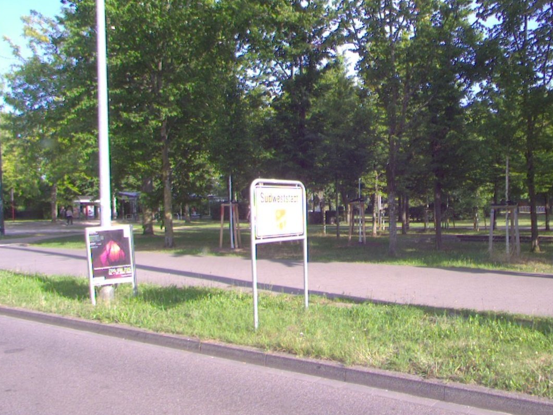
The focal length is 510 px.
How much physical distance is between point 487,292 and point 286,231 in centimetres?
336

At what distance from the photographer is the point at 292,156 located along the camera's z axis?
1417cm

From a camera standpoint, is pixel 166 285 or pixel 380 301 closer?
pixel 380 301

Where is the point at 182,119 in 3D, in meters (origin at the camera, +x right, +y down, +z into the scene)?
(-3.25, -3.00, 19.15)

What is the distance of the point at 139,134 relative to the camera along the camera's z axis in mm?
18461

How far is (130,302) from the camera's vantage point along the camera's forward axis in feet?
27.4

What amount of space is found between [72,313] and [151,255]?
7284 mm

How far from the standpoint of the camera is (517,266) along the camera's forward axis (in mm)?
9896

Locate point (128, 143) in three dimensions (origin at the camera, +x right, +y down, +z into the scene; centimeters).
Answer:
(-500, -214, 1890)

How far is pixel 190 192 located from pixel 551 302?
1531 cm

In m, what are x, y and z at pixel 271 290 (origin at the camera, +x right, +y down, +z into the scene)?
(-0.07, 1.33, 8.61)

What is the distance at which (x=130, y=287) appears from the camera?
959 centimetres

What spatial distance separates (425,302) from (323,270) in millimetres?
3940

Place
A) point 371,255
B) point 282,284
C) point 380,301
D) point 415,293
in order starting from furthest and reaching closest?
1. point 371,255
2. point 282,284
3. point 415,293
4. point 380,301

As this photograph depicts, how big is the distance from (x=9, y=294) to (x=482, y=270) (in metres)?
8.90

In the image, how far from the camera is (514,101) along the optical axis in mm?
10551

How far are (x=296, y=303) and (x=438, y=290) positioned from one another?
7.55 ft

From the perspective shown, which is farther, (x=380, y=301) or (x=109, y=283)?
(x=109, y=283)

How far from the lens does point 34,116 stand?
2628cm

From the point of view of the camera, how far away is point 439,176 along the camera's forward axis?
15.6 meters

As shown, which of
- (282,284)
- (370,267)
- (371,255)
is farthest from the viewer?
(371,255)

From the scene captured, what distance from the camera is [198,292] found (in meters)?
8.67
